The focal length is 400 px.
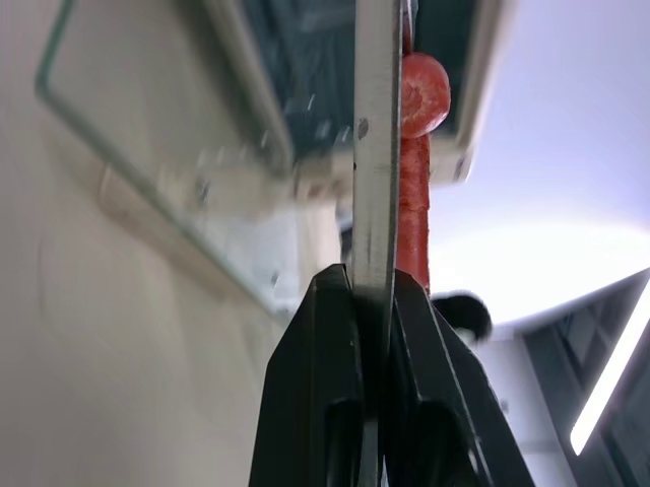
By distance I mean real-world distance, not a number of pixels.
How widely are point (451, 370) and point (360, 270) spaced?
0.02 meters

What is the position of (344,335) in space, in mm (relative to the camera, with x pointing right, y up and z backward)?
(3, -14, -64)

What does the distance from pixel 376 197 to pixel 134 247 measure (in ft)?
0.43

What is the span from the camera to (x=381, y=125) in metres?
0.07

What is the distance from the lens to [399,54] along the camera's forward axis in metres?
0.07

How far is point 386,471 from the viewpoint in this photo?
2.70 inches

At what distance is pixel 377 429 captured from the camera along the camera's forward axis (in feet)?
0.22

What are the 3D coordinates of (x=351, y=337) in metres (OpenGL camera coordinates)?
(0.004, -0.015, -0.064)

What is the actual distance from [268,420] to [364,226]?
0.112ft

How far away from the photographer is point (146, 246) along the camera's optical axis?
0.565ft

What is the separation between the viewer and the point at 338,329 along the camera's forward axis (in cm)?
6.5

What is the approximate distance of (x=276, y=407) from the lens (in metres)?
0.06

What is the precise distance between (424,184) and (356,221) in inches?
2.66

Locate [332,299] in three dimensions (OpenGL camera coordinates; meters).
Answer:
(0.001, -0.010, -0.072)

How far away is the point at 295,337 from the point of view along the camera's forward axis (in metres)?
0.07

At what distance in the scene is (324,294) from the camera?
0.241 feet
